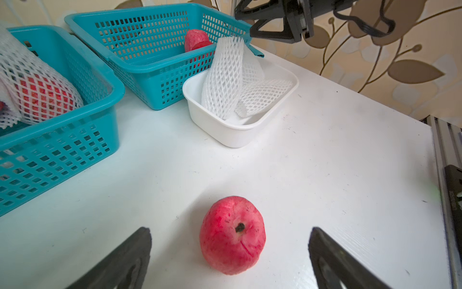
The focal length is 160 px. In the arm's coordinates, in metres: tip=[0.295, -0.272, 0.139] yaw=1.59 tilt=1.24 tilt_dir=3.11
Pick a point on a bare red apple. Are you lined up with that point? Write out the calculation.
Bare red apple: pixel (232, 235)
Spot straight below the gripper: (220, 260)
Gap right in the image: about 0.009 m
Gap up in the image: about 0.016 m
Image right, in the arm's axes = (cos(yaw), sin(yaw)) = (cos(1.59), sin(1.59)) = (-0.019, 1.000)
Image up, in the arm's axes = (-sin(yaw), cos(yaw)) = (-1.000, -0.019)
Move = gap right * image right + gap up * image up = 0.009 * (-0.019, 1.000) + 0.016 * (-1.000, -0.019) = (-0.016, 0.009) m
New position = tip + move = (0.295, -0.272) + (-0.016, 0.009) = (0.279, -0.263) m
Length of the move = sqrt((-0.016)^2 + 0.009^2) = 0.018 m
Lined up (within 0.02 m)? 0.018 < 0.02, so yes
